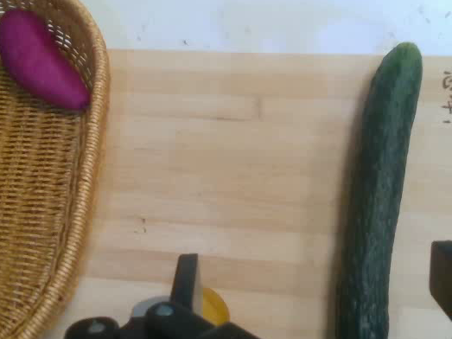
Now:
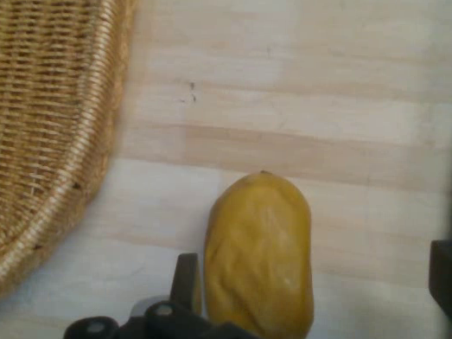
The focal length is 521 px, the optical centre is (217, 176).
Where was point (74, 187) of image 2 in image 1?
[59, 299]
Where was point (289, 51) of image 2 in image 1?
[214, 196]
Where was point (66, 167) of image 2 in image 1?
[54, 285]
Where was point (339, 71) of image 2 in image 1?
[248, 210]
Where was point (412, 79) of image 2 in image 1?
[298, 216]
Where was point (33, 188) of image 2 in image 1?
[15, 302]
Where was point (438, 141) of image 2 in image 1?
[317, 260]
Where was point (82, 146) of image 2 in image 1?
[66, 269]
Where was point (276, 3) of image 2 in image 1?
[204, 162]
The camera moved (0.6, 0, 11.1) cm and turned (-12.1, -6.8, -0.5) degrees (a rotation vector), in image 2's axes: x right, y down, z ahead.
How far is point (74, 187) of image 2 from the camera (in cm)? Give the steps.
Match in image 1: (59, 299)
Lens distortion: small
Corrected for the turn = (59, 299) rotated by (12.1, 6.8, 0.5) degrees = (127, 184)
Parallax in x = 127 - 74 = 53 px
Pixels from centre = 127 - 217 = -90 px
Depth = (focal length × move right - pixels from centre × move ahead) / parallax = (521 × 0.6 - (-90) × 11.1) / 53 = (312.6 - (-999)) / 53 = 1311.6 / 53 = 24.7 cm
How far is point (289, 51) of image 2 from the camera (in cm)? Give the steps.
Match in image 1: (214, 196)
Lens distortion: small
Corrected for the turn = (214, 196) rotated by (12.1, 6.8, 0.5) degrees = (277, 85)
Parallax in y = 85 - 51 = 34 px
Pixels from centre = 85 - 176 = -91 px
Depth = (focal length × move down - pixels from centre × move ahead) / parallax = (521 × 0 - (-91) × 11.1) / 34 = (0 - (-1010.1)) / 34 = 1010.1 / 34 = 29.7 cm
